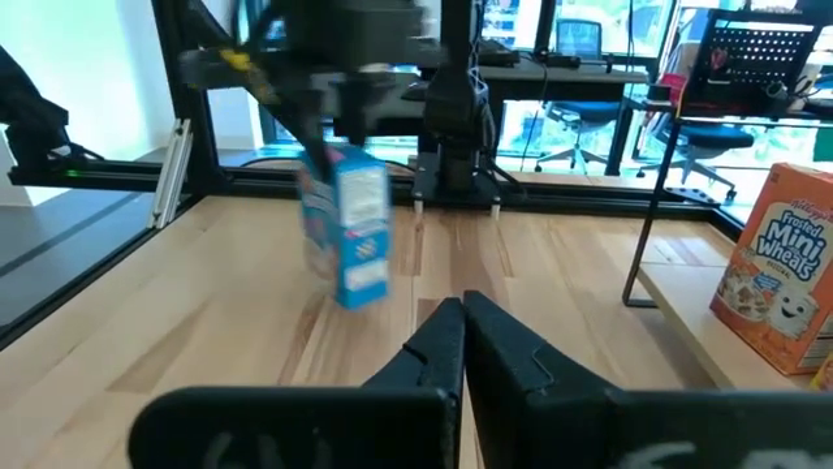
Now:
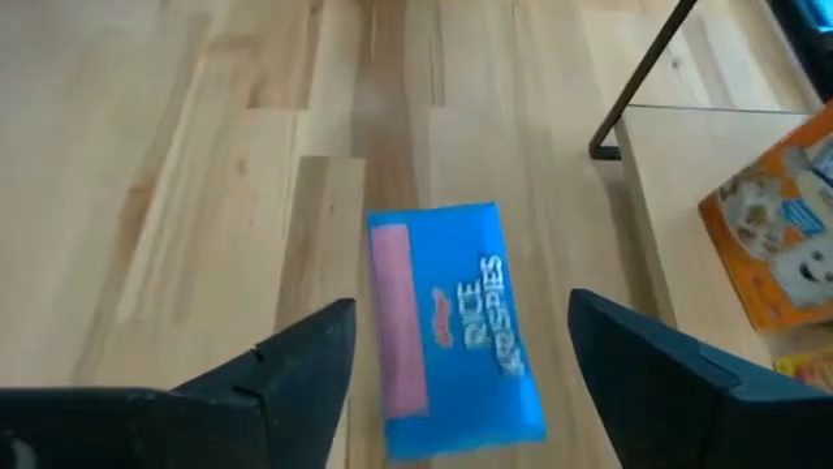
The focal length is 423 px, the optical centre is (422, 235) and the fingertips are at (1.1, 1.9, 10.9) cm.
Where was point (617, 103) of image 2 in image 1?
[633, 263]
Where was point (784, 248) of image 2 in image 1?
[768, 305]
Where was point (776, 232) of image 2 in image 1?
[759, 298]
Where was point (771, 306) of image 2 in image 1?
[781, 349]
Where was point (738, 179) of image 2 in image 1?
[725, 278]
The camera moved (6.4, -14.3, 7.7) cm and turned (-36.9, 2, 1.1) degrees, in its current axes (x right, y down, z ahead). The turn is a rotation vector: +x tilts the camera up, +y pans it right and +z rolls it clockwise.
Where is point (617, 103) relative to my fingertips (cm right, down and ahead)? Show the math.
Same point in image 1: (633, 263)
Lens distortion: small
With the camera's turn undone = (633, 263) rotated by (36.9, -2, -1.1) degrees = (651, -44)
Shift in y = -44 - 103 = -147 px
Pixels from centre = -44 - 235 = -279 px
Depth = (focal length · move down - pixels from centre · move ahead) / shift = (423 · (-14.3) - (-279) · 7.7) / (-147) = (-6048.9 - (-2148.3)) / (-147) = -3900.6 / (-147) = 26.5 cm
Right of the camera = (x - centre x) · depth / focal length = (617 - 422) · 26.5 / 423 = 12.2 cm
Down from the camera = (y - centre y) · depth / focal length = (103 - 235) · 26.5 / 423 = -8.3 cm
Offset = (right, down, depth) - fingertips = (12.2, -8.3, 26.5) - (1.1, 1.9, 10.9) = (11.1, -10.2, 15.6) cm
Would the fingertips close on that exact spot? no
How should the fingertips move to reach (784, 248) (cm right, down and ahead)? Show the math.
Same point in image 1: (768, 305)
Lens distortion: small
With the camera's turn undone = (768, 305) rotated by (36.9, -2, -1.1) degrees = (781, 9)
Shift in y = 9 - 248 = -239 px
Pixels from centre = 9 - 235 = -226 px
Depth = (focal length · move down - pixels from centre · move ahead) / shift = (423 · (-14.3) - (-226) · 7.7) / (-239) = (-6048.9 - (-1740.2)) / (-239) = -4308.7 / (-239) = 18.0 cm
Right of the camera ≈ 15.6 cm
Down from the camera ≈ 0.5 cm
Offset = (right, down, depth) - fingertips = (15.6, 0.5, 18.0) - (1.1, 1.9, 10.9) = (14.5, -1.4, 7.1) cm
Would the fingertips close on that exact spot? no
